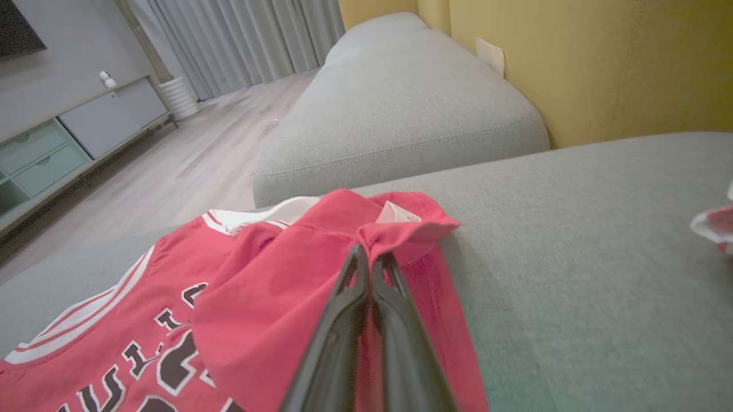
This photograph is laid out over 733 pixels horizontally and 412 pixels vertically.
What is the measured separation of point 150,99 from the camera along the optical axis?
7.781 feet

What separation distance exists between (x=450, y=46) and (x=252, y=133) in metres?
1.477

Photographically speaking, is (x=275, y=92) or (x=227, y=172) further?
(x=275, y=92)

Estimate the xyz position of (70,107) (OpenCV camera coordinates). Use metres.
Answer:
(-1.930, -0.792, 1.734)

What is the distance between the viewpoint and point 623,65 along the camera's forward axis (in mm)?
339

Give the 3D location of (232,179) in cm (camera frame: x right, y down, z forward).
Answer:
(-67.0, -24.9, 140.0)

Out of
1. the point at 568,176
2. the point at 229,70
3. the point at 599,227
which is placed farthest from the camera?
the point at 229,70

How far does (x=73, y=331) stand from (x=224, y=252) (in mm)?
141

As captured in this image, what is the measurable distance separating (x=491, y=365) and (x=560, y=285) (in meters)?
0.070

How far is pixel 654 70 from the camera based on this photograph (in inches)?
12.79

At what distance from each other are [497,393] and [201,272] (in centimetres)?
23.7

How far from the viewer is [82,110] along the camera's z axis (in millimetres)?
1812

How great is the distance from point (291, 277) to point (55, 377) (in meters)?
0.207

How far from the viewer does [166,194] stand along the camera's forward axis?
1479 mm

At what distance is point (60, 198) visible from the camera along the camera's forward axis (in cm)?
192.4

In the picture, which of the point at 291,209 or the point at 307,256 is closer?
the point at 307,256

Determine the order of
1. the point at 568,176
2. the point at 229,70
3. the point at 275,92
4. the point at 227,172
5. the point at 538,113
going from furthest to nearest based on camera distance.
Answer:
1. the point at 229,70
2. the point at 275,92
3. the point at 227,172
4. the point at 538,113
5. the point at 568,176

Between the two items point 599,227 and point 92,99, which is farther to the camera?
point 92,99

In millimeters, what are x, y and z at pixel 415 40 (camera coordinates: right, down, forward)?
(176, -685, 1012)

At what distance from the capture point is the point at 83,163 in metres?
1.800

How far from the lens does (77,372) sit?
196 mm

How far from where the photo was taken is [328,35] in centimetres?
305.5

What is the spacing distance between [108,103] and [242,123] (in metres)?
0.964
